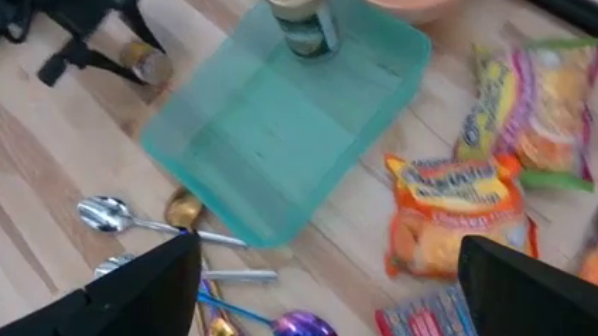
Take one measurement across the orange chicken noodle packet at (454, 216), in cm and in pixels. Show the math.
True size ≈ 11.0 cm
Edge pixels: (393, 217), (524, 215)
Size in the image = √((524 − 393)² + (217 − 215)²) = 131 px
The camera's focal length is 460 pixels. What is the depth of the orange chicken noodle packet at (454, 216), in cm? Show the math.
Distance = focal length × true size ÷ size in the image = 460 × 11.0 ÷ 131 = 38.6 cm
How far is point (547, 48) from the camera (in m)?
0.424
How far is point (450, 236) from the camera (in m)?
0.402
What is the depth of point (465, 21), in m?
0.497
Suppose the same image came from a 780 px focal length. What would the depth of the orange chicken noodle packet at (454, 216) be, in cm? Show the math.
Distance = focal length × true size ÷ size in the image = 780 × 11.0 ÷ 131 = 65.5 cm
